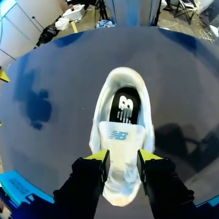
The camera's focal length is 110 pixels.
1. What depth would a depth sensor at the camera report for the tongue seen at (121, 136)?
14.5 cm
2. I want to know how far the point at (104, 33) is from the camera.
29.6 cm
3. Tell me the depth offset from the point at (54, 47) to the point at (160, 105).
-11.0 cm
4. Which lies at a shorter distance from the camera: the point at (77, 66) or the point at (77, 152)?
the point at (77, 152)
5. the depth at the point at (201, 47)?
21.9 cm
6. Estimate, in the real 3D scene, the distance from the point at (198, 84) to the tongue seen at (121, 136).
26.5 cm
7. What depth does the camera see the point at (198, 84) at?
21.1 cm
